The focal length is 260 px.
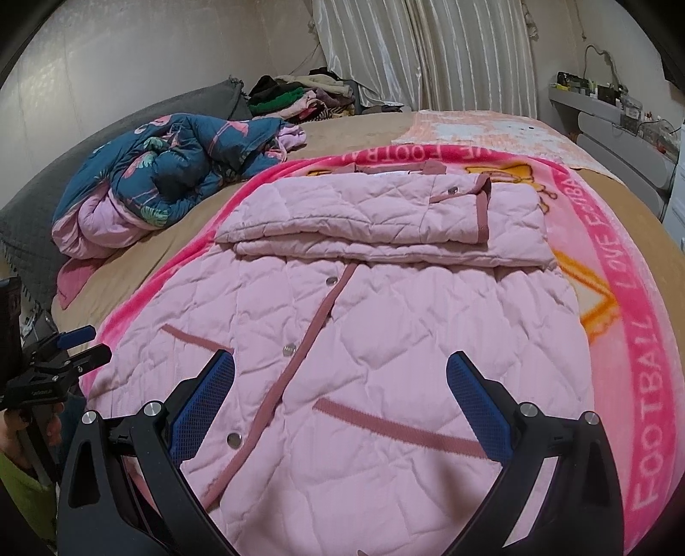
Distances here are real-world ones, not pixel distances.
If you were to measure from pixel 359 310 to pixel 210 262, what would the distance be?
0.274 meters

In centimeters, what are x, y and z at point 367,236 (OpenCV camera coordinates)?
(3.2, -5.2, 30.5)

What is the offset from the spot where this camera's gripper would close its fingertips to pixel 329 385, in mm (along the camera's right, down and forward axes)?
(-10, 48, 70)

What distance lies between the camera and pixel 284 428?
0.175 m

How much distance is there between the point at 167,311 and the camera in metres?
0.316

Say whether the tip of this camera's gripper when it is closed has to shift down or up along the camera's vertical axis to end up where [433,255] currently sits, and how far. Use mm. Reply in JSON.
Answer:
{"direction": "up", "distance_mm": 64}

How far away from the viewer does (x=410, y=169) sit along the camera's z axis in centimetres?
50.2

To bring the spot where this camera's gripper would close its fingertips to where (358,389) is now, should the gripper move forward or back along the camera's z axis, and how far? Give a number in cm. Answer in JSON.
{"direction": "forward", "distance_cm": 6.2}

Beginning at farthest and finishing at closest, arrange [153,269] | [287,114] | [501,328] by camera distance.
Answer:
[287,114], [153,269], [501,328]

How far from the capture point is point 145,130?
2.371ft

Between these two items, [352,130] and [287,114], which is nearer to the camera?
[352,130]

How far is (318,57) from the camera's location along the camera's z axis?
6.654 feet

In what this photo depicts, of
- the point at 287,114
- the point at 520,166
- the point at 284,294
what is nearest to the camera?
the point at 284,294

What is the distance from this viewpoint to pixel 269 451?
0.161 metres

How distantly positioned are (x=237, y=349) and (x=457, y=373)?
0.212 m

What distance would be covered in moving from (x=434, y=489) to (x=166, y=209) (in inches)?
38.63

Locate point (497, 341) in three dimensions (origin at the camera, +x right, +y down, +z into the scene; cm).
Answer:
(13.4, 5.2, 19.2)

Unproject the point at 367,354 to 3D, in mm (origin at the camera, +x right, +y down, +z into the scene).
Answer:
(22, 62, 216)

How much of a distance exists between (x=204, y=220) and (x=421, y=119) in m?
1.125

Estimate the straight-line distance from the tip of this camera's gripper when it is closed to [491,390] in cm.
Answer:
7.4

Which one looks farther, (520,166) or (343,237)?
(520,166)

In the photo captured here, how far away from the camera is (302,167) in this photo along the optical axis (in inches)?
28.03

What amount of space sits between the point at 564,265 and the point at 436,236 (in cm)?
19.7

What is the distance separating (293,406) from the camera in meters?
0.189

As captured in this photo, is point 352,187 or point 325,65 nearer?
point 352,187

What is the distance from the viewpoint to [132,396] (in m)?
0.210

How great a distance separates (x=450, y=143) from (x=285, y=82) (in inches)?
77.85
